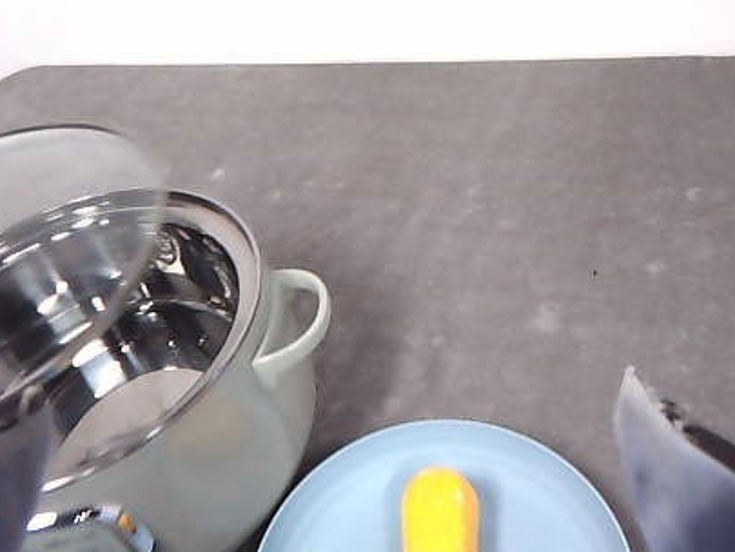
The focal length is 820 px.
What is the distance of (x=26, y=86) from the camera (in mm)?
999

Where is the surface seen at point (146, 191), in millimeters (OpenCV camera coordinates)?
(-141, -54, 515)

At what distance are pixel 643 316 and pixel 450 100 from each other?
1.042ft

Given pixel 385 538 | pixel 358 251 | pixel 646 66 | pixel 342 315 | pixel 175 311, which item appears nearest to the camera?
pixel 385 538

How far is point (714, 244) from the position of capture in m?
0.580

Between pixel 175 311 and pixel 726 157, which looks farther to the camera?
pixel 726 157

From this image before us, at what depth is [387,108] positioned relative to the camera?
0.791m

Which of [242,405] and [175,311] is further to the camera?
[175,311]

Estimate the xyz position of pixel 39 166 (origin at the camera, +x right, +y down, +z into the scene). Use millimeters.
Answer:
(-203, -68, 500)

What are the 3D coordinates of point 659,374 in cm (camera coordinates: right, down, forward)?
(18.0, 6.1, 51.4)

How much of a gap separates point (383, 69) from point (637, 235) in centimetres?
35.4

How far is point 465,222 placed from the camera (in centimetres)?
65.1

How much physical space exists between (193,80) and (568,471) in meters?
0.646

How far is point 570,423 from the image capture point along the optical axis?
1.648 feet

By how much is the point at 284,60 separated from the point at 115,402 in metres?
0.478

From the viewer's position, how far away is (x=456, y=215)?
66.0cm

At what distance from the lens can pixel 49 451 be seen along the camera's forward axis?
0.411 ft

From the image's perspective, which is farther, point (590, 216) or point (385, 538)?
point (590, 216)

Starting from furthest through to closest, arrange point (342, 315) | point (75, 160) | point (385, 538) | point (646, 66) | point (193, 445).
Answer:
point (646, 66) → point (342, 315) → point (75, 160) → point (385, 538) → point (193, 445)

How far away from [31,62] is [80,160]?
2.002 feet

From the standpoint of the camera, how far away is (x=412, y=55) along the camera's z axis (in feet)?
2.767

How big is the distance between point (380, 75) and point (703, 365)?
1.517 feet

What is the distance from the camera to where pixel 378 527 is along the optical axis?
0.473 metres
